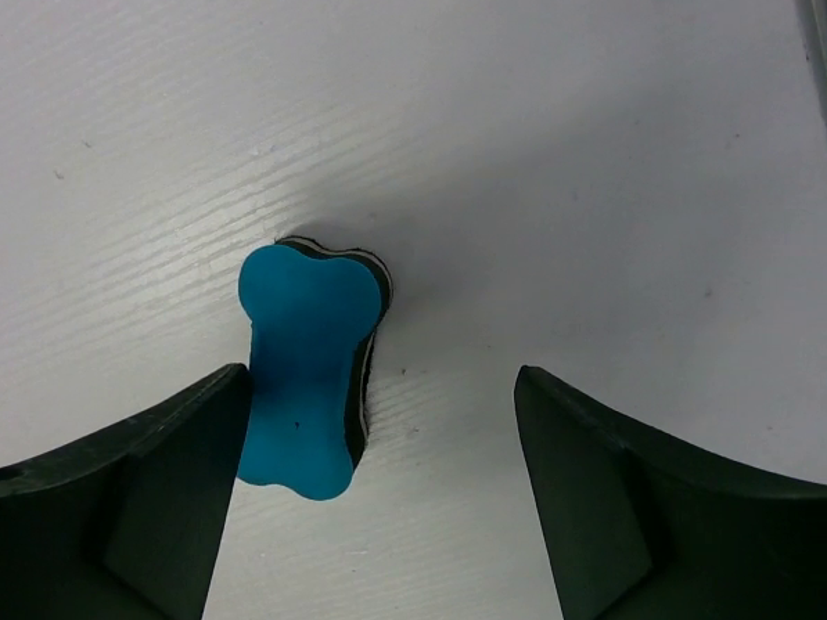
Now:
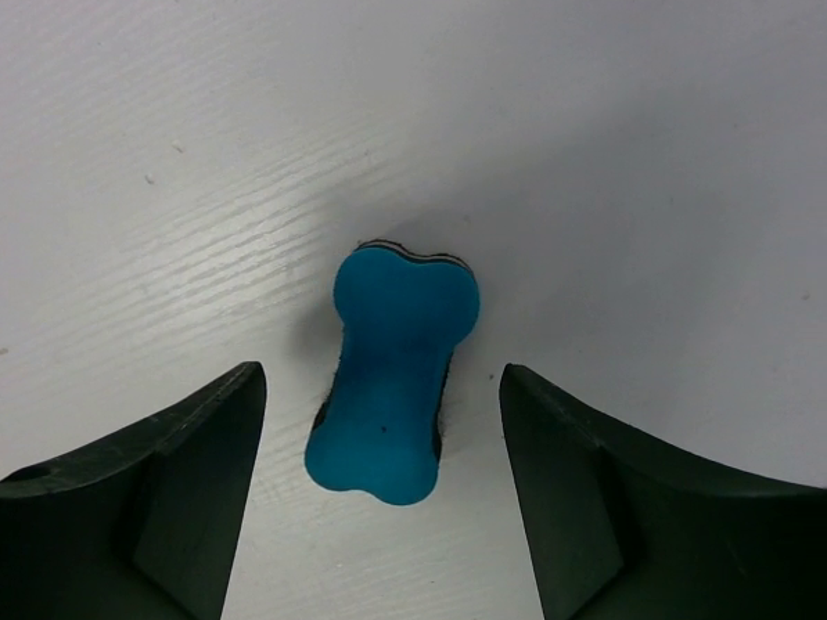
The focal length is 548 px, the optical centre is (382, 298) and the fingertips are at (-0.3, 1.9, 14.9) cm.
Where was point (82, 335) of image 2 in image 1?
[0, 329]
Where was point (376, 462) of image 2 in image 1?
[291, 457]
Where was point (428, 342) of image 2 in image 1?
[333, 338]
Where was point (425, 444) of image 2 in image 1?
[339, 439]
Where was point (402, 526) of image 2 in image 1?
[322, 519]
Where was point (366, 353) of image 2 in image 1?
[272, 350]
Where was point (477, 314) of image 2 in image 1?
[384, 310]
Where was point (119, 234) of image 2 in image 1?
[31, 230]
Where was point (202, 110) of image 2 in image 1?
[109, 104]
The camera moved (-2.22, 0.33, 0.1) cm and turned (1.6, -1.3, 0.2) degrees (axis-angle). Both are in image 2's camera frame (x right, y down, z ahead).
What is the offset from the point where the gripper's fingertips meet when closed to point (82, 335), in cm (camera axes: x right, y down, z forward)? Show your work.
In image 1: (0, 329)
Lens distortion: small
Corrected for the turn = (0, 329) rotated by (-1.6, 1.3, -0.2) degrees = (18, 345)
Shift in x = 18 − 82 = -64 px
Pixels from centre = 18 − 382 = -364 px
Depth = (focal length × move right − pixels from centre × move ahead) / shift = (548 × (-2.22) − (-364) × 0.1) / (-64) = (-1216.56 − (-36.4)) / (-64) = -1180.16 / (-64) = 18.4 cm
Right of the camera = (x − centre x) × depth / focal length = (82 − 382) × 18.4 / 548 = -10.1 cm
Down from the camera = (y − centre y) × depth / focal length = (335 − 298) × 18.4 / 548 = 1.2 cm
From the fingertips = (right, down, depth) − fingertips = (-10.1, 1.2, 18.4) − (-0.3, 1.9, 14.9) = (-9.8, -0.7, 3.5) cm
Between the fingers? no
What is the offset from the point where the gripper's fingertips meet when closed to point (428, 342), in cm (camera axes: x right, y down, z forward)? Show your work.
In image 1: (333, 338)
Lens distortion: small
Corrected for the turn = (333, 338) rotated by (-1.6, 1.3, -0.2) degrees = (346, 353)
Shift in x = 346 − 428 = -82 px
Pixels from centre = 346 − 382 = -36 px
Depth = (focal length × move right − pixels from centre × move ahead) / shift = (548 × (-2.22) − (-36) × 0.1) / (-82) = (-1216.56 − (-3.6)) / (-82) = -1212.96 / (-82) = 14.8 cm
Right of the camera = (x − centre x) × depth / focal length = (428 − 382) × 14.8 / 548 = 1.2 cm
Down from the camera = (y − centre y) × depth / focal length = (342 − 298) × 14.8 / 548 = 1.2 cm
From the fingertips = (right, down, depth) − fingertips = (1.2, 1.2, 14.8) − (-0.3, 1.9, 14.9) = (1.5, -0.7, -0.1) cm
Between the fingers? yes
